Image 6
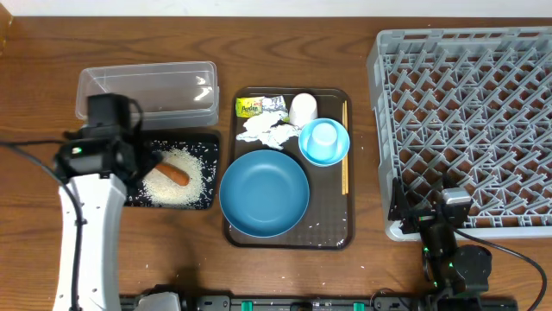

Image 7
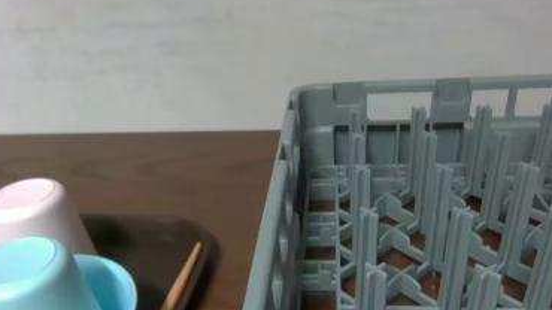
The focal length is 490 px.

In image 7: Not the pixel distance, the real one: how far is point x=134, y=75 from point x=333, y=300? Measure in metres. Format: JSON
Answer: {"result_m": 0.417}
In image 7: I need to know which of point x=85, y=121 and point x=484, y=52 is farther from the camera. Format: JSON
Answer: {"result": "point x=85, y=121"}
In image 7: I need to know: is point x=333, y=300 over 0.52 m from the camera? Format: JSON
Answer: {"result": false}
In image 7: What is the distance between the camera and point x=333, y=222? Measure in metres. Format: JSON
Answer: {"result_m": 0.410}
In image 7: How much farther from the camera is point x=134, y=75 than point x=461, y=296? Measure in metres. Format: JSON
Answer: {"result_m": 0.325}
